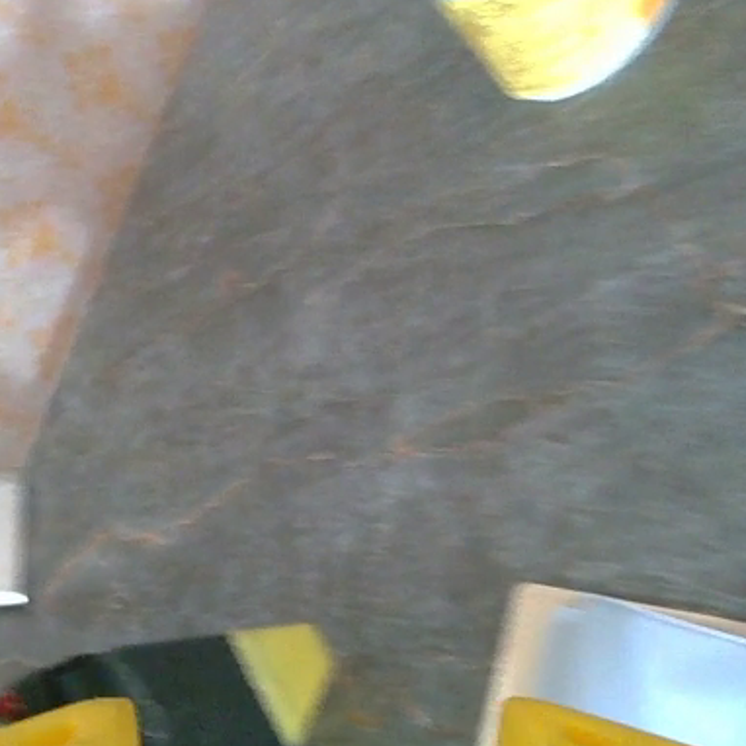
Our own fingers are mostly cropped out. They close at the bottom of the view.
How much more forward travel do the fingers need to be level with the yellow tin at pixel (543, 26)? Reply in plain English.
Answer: The approach-axis offset between the TCP and the yellow tin at pixel (543, 26) is 0.244 m.
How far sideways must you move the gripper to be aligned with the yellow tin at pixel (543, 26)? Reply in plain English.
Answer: For the fingers to line up with the yellow tin at pixel (543, 26), the hand should shift 0.082 m right.
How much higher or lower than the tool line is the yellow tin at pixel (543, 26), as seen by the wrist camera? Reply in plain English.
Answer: For the arm to point straight at the yellow tin at pixel (543, 26), its up/down shift in the gripper's own frame is 0.090 m up.
